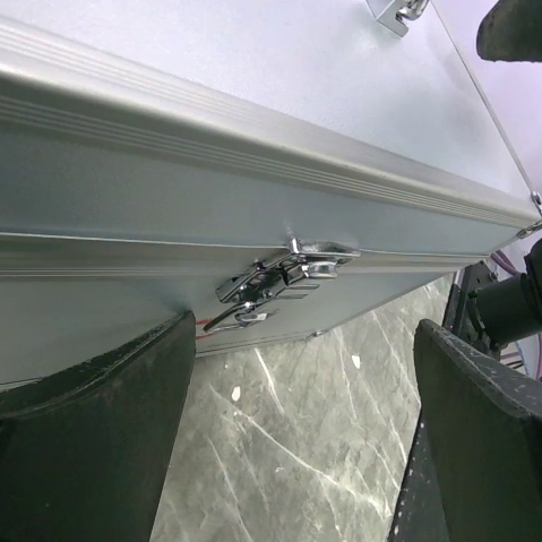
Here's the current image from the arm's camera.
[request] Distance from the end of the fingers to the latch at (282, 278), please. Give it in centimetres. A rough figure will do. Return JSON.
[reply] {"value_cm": 3}
